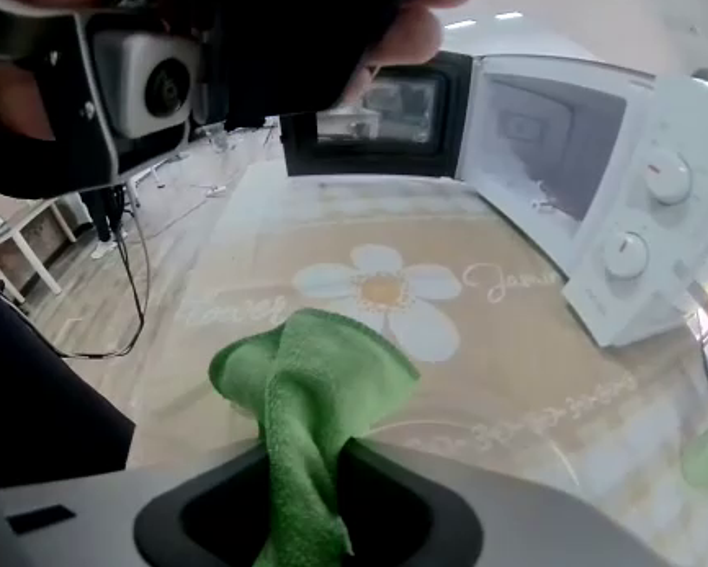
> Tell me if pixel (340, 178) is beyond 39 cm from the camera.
Yes
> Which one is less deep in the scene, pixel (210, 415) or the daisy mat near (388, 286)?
Pixel (210, 415)
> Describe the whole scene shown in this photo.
A gripper holds a green cloth over a table covered with a flower-patterned tablecloth. A white microwave with its door open stands on the table, and a room with a wood-look floor and loose cables is visible behind it. Part of a hand and a camera-like device show at the top left.
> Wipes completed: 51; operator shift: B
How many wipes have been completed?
51 wipes have been completed.
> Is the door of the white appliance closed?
No, the door is open.
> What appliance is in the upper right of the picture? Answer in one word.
Microwave
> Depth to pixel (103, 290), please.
About 137.8 cm
